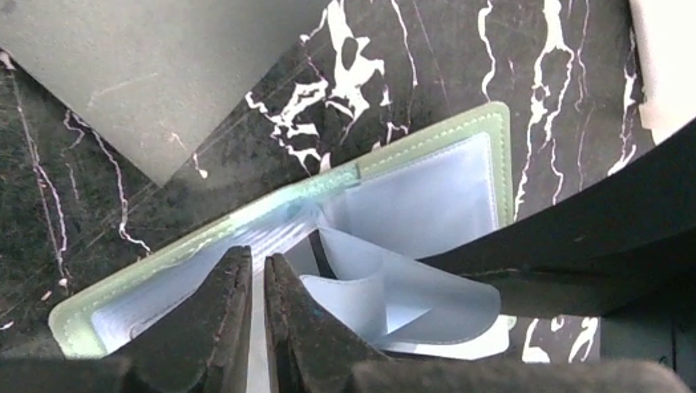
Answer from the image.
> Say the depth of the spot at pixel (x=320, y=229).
177 mm
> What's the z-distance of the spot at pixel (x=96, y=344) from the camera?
153 mm
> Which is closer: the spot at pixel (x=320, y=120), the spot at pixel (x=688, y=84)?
the spot at pixel (x=320, y=120)
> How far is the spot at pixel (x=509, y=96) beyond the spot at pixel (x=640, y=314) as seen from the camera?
65 mm
